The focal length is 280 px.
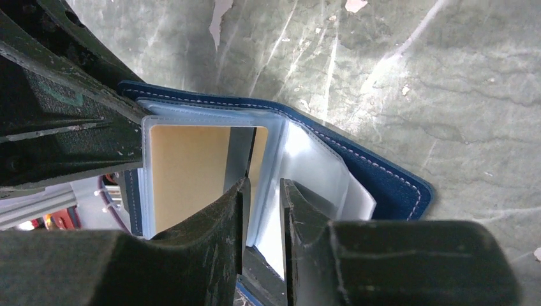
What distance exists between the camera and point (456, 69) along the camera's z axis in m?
0.089

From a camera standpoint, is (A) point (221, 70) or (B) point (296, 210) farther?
(A) point (221, 70)

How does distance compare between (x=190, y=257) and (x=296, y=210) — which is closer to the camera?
(x=190, y=257)

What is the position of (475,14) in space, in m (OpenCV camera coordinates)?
(0.060, -0.041, 0.082)

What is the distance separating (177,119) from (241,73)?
0.161 ft

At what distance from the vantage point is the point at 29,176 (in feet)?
0.401

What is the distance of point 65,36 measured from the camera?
123 millimetres

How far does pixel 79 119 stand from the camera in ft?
0.390

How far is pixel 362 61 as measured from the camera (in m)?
0.109

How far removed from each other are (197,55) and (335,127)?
108 millimetres

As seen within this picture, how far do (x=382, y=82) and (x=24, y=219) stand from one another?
74.3 centimetres

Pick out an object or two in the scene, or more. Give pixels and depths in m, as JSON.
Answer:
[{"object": "tan insert", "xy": [185, 173], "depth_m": 0.143}, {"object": "grey card", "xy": [239, 150], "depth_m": 0.154}, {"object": "card holder", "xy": [383, 179], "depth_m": 0.113}]

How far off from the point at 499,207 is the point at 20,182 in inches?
7.39

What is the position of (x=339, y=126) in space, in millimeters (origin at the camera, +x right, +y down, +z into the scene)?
(28, -11, 124)

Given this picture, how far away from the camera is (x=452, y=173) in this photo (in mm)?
98

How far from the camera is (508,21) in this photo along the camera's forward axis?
7.8 cm

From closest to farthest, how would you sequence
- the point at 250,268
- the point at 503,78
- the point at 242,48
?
the point at 503,78
the point at 242,48
the point at 250,268

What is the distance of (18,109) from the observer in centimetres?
11.3
